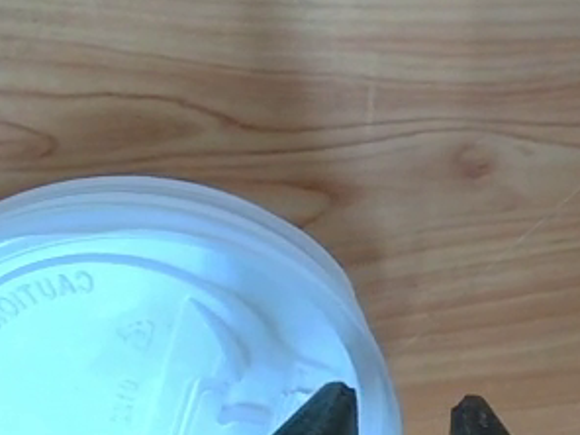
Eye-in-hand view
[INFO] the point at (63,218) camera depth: 146 millimetres.
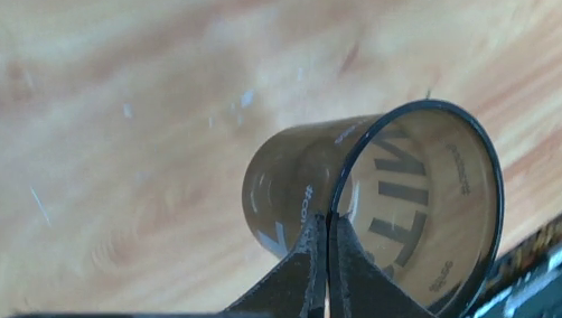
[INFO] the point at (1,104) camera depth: 273 millimetres.
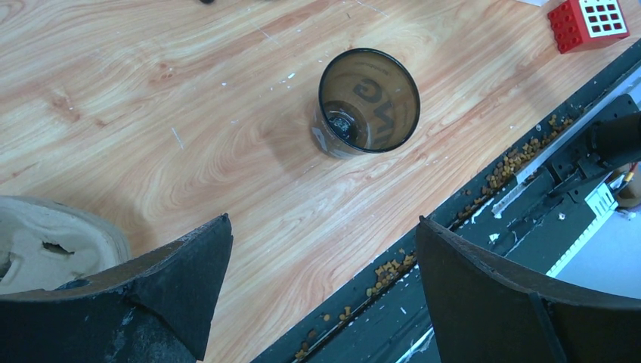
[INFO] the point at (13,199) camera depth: 199 millimetres.
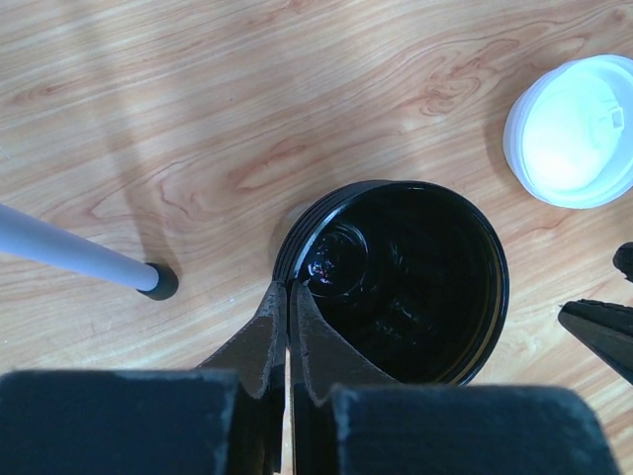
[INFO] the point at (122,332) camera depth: 245 millimetres.
